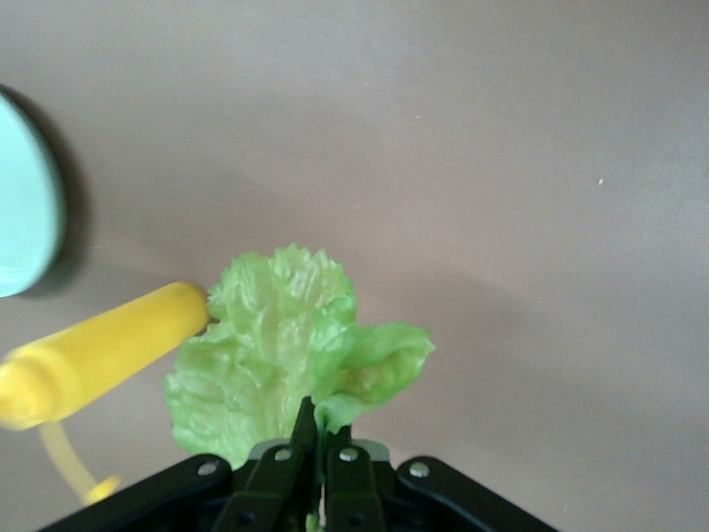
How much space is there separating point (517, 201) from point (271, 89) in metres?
0.183

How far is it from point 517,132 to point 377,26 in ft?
0.364

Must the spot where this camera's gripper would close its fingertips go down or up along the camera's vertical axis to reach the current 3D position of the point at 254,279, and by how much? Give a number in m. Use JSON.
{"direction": "up", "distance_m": 0.055}

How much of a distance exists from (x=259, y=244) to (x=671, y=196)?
0.275 m

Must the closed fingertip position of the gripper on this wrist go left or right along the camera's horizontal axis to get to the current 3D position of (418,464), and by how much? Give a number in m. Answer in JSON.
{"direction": "right", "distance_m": 0.027}

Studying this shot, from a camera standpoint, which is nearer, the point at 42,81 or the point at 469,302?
the point at 469,302

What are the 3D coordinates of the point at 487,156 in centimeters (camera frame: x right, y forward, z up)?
(8.3, 27.3, 7.1)

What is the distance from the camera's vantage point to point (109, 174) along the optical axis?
353 millimetres

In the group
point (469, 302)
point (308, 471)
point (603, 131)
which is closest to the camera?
point (308, 471)

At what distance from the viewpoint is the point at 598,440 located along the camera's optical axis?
30.3 cm

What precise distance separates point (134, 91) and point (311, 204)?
16.5 centimetres

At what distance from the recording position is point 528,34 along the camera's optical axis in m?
0.249

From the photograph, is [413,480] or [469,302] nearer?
[413,480]

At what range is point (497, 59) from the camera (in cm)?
25.6

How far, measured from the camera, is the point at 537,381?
0.303 metres

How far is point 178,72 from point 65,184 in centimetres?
15.1

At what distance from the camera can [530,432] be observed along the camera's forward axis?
0.315 metres

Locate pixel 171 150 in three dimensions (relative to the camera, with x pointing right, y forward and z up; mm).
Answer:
(-145, 331, 91)

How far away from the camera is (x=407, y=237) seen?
300mm

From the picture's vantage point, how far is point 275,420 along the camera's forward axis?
17.1cm

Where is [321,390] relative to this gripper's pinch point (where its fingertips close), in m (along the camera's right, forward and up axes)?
(-0.002, -0.009, 0.015)

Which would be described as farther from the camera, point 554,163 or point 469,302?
point 469,302

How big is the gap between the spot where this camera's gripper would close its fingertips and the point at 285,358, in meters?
0.031

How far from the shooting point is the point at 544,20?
24.5 cm

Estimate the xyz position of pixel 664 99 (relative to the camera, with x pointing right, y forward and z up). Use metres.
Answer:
(0.173, 0.240, 0.095)

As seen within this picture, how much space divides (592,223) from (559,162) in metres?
0.043

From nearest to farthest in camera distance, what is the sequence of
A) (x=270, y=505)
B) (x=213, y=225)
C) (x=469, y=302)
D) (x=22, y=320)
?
1. (x=270, y=505)
2. (x=469, y=302)
3. (x=213, y=225)
4. (x=22, y=320)
